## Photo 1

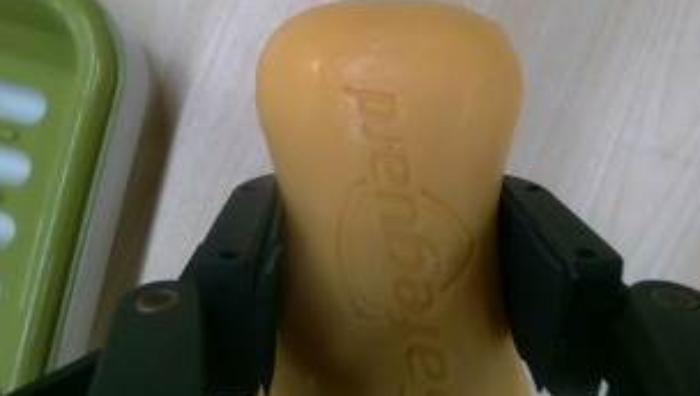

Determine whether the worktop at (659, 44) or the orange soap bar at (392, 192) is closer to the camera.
orange soap bar

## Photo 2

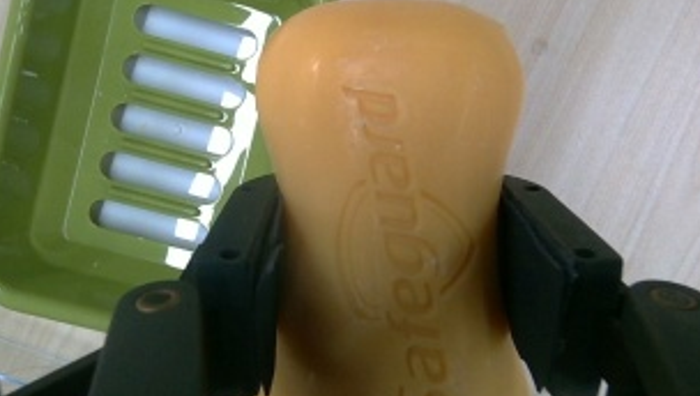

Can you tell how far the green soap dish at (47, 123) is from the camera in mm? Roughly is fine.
158

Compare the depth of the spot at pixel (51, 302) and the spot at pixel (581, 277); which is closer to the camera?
spot at pixel (581, 277)

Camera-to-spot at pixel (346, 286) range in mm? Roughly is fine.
74

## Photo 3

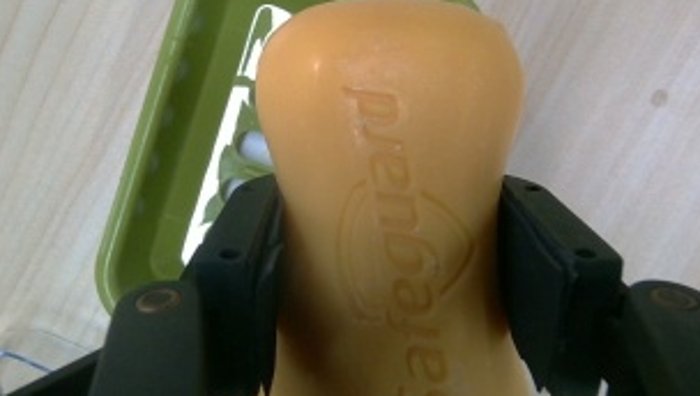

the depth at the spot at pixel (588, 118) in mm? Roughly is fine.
186

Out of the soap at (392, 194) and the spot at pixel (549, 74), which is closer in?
soap at (392, 194)

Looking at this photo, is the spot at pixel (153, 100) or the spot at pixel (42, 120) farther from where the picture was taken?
spot at pixel (42, 120)

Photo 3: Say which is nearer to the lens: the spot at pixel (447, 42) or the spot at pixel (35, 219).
spot at pixel (447, 42)

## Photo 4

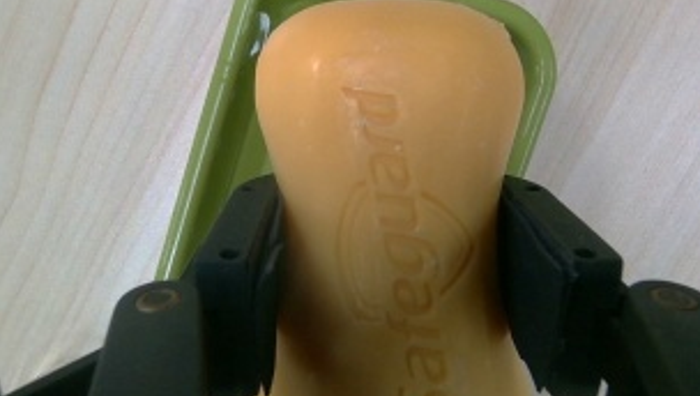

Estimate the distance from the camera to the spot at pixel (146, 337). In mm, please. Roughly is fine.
61

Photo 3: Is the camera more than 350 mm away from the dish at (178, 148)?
nope

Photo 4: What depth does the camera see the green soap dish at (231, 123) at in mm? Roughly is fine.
144

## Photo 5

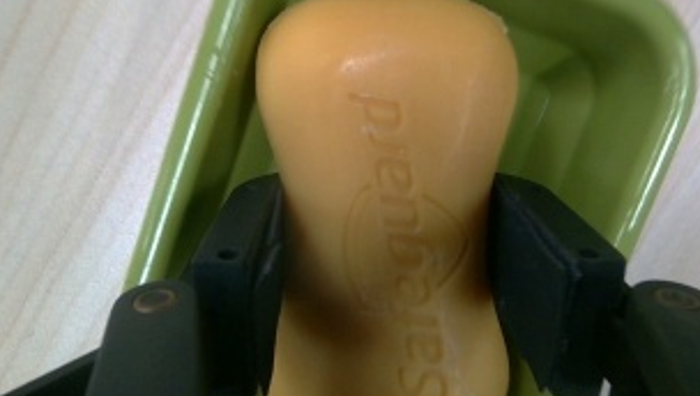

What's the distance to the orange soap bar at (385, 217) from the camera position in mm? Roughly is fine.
77

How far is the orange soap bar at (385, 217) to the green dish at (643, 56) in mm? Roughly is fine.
63

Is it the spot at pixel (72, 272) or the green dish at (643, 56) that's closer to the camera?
green dish at (643, 56)

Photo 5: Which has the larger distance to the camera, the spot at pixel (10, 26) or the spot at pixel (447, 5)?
spot at pixel (10, 26)

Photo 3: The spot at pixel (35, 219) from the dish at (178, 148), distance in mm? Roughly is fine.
66

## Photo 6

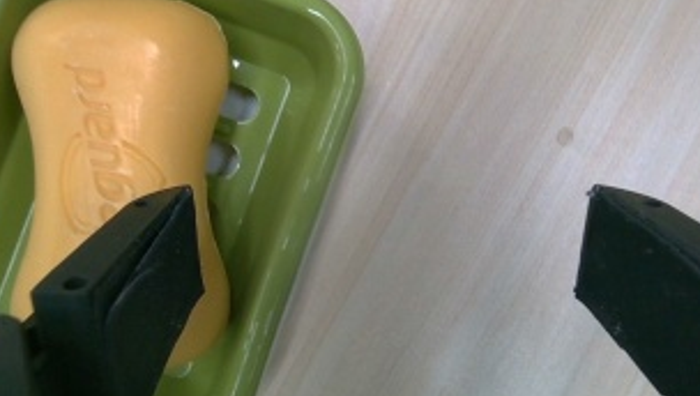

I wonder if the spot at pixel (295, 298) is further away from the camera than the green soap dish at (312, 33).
yep

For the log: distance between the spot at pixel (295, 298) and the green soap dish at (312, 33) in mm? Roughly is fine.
81

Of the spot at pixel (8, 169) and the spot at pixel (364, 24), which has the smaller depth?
spot at pixel (8, 169)

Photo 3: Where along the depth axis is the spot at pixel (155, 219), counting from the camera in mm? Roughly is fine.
160

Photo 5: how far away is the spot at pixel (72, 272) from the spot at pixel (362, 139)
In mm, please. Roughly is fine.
95

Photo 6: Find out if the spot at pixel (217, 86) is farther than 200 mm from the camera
nope

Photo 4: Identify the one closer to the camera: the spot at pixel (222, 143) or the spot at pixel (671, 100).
spot at pixel (222, 143)

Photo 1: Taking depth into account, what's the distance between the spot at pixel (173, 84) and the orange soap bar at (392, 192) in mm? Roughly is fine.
98

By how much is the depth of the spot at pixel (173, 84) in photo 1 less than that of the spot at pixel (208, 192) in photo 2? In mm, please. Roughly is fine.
31

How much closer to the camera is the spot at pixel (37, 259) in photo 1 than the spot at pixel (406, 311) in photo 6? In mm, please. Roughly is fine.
54

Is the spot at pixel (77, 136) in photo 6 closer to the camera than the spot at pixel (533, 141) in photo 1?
yep

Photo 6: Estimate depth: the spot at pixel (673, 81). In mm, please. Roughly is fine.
177

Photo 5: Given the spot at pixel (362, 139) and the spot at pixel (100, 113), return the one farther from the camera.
spot at pixel (100, 113)

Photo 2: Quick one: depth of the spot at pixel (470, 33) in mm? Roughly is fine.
74

